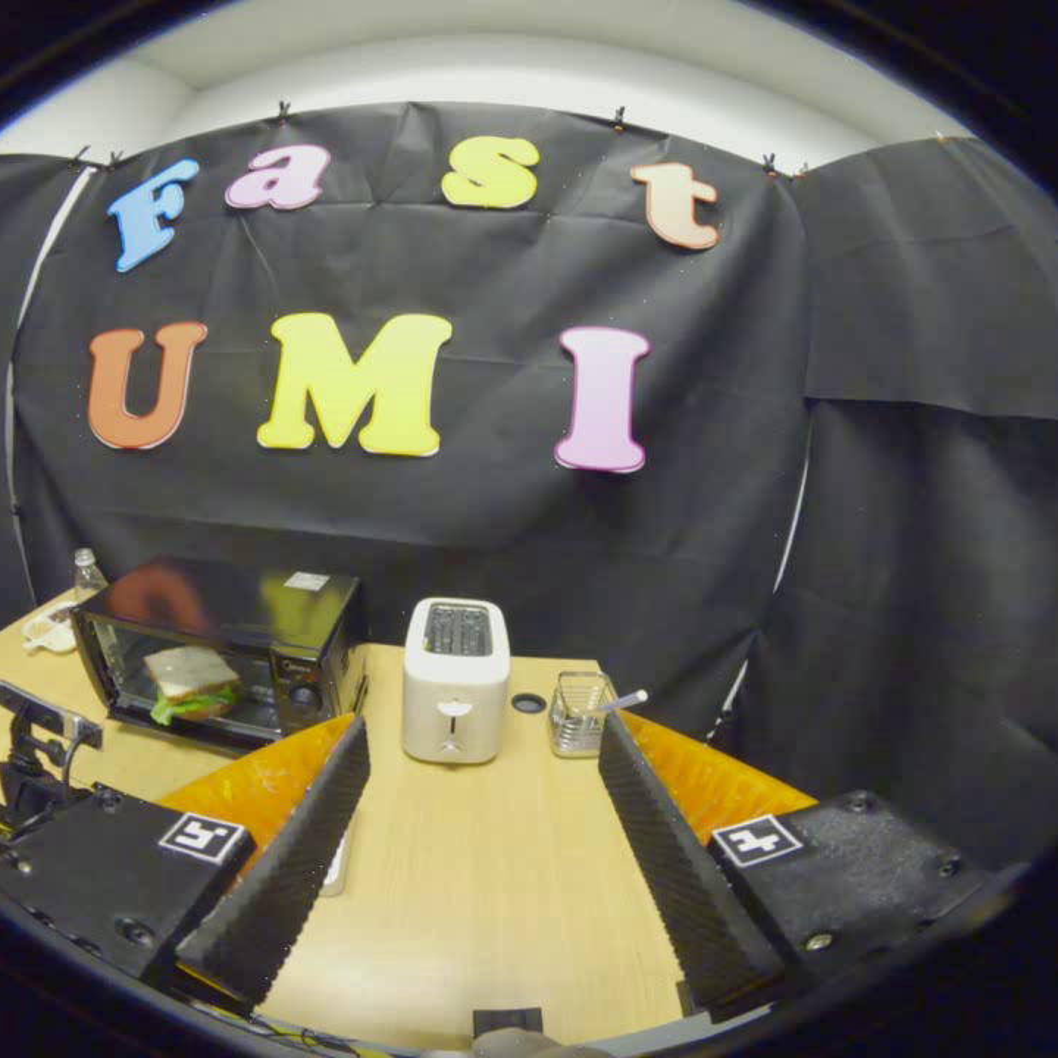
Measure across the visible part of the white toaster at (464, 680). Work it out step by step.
Physical size: about 11.6 cm
Opposite edges: (405, 678), (507, 683)
Apparent size = sqrt((507 - 405)^2 + (683 - 678)^2) = 102 px
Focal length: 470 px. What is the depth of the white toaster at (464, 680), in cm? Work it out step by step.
Distance from the camera = focal length * physical size / apparent size = 470 * 11.6 / 102 = 53.5 cm
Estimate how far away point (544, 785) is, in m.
0.502
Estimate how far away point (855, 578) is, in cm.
62.1
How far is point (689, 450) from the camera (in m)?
0.807
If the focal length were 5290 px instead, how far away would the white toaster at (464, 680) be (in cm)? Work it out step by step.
Distance from the camera = focal length * physical size / apparent size = 5290 * 11.6 / 102 = 601.6 cm
